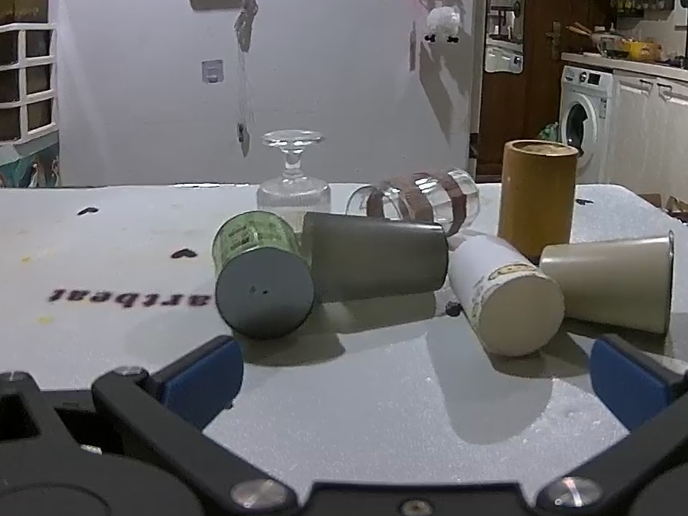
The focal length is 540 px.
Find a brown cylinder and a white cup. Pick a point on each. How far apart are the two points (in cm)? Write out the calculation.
Brown cylinder: at (536, 197), depth ≈ 44.6 cm
White cup: at (506, 295), depth ≈ 33.4 cm
Offset in the image plane ≈ 7.7 cm
Depth offset = 44.6 − 33.4 = 11.2 cm
Straight-line distance = √(offset in the image plane² + depth offset²) = √(7.7² + 11.2²) = 13.6 cm
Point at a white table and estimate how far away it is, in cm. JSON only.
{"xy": [48, 240], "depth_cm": 49.0}
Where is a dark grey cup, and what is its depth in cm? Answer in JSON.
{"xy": [373, 257], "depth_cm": 39.7}
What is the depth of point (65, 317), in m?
0.35
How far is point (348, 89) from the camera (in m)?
1.26
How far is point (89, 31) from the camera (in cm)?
111.0
